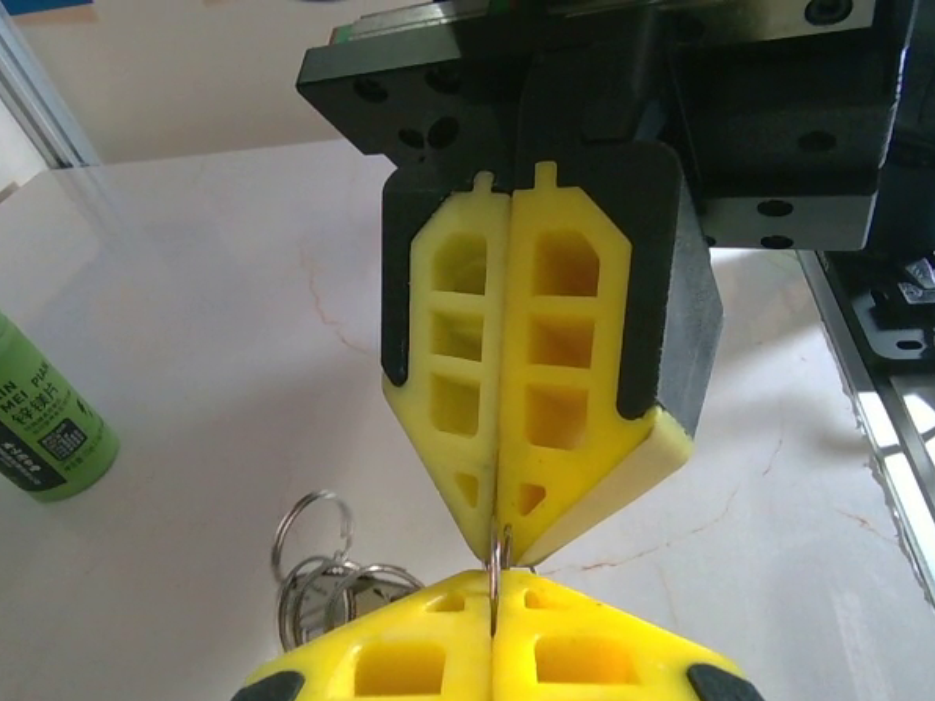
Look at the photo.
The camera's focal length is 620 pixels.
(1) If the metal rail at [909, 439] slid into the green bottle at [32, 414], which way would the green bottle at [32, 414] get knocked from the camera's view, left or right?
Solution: Left.
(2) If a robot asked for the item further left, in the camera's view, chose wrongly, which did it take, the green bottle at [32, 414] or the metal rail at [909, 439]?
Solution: The metal rail.
